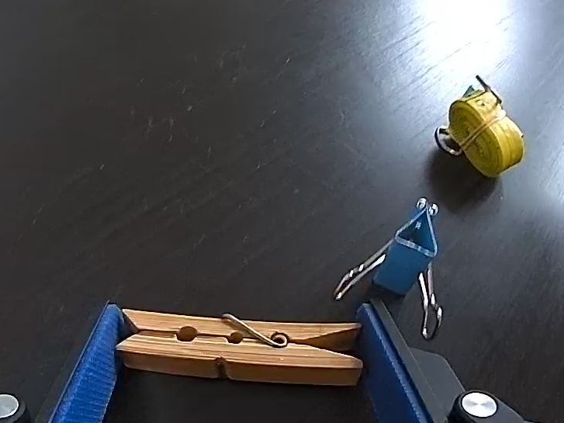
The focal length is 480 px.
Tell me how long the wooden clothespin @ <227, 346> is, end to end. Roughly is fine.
Based on the photo, the length of the wooden clothespin @ <227, 346> is estimated at 6 centimetres.
